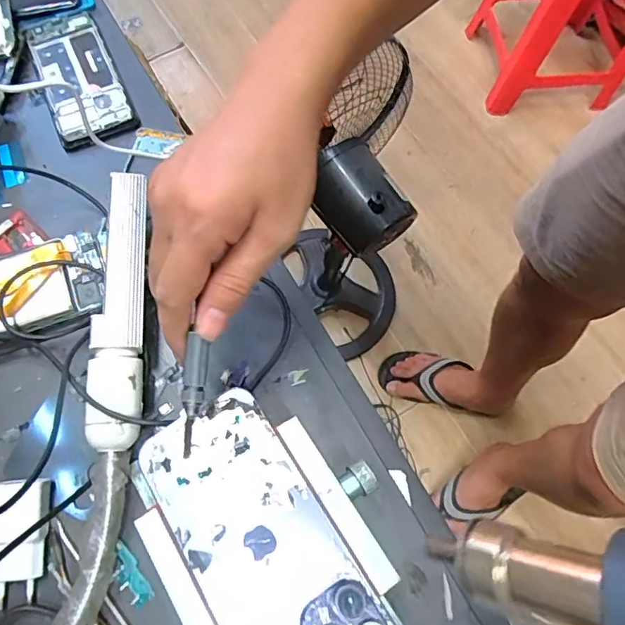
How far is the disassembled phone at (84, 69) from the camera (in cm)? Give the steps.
Edge pixels: (59, 14), (104, 138)
Physical span parallel to the image plane ≈ 12.9 cm
Apparent span = √((104 − 59)² + (138 − 14)²) = 132 px
Focal length ≈ 530 px
Distance from the camera = focal length × physical span / apparent span = 530 × 12.9 / 132 = 51.8 cm
